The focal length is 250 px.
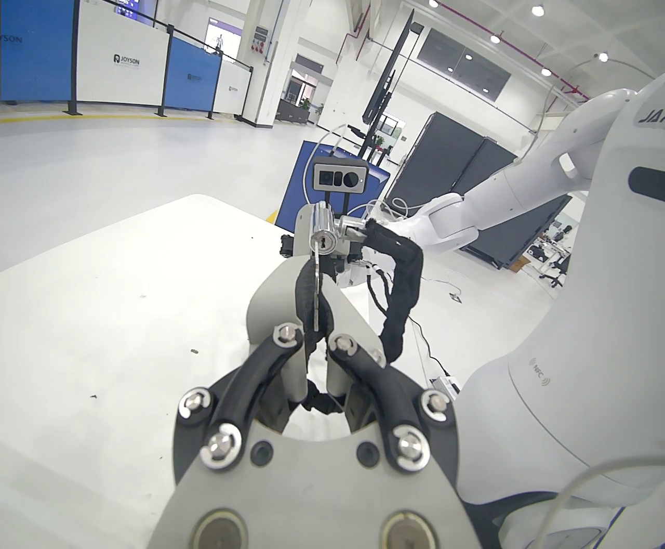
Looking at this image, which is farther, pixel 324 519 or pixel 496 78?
pixel 496 78

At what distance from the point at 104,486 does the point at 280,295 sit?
0.277 metres

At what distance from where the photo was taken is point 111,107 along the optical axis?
3.058m

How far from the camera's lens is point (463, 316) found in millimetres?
2292

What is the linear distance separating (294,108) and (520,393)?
7.363 meters

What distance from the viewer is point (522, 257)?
14.965 ft

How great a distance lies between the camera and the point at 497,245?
4.034m

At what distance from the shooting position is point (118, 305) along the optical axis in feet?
1.193

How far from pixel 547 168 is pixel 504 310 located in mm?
3123

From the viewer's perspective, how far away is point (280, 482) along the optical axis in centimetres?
5.3

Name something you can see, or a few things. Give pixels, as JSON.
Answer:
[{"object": "flat silver metal key", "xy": [317, 275]}, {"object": "shiny chrome cylinder lock", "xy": [323, 229]}]

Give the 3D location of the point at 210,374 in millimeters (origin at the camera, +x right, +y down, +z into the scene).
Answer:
(-149, 132, 338)

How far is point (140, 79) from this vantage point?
306.9 centimetres

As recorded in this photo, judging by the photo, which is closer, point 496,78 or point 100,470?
point 100,470

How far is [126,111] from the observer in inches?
125.12

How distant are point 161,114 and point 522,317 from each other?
18.770 feet

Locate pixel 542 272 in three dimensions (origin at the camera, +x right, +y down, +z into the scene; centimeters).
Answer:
(486.9, -13.8, 515.6)

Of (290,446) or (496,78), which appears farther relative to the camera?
(496,78)
